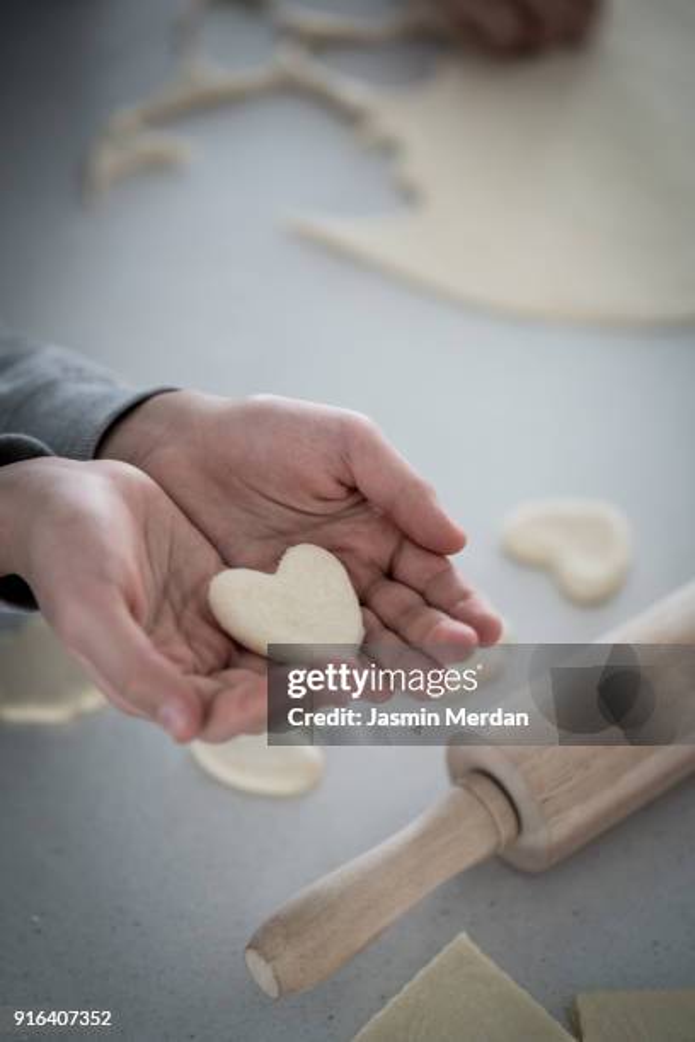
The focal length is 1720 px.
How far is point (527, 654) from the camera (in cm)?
75.2
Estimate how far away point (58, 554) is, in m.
0.59
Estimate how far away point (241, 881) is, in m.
0.67
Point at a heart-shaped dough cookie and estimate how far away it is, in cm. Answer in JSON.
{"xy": [288, 601], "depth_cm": 63.9}
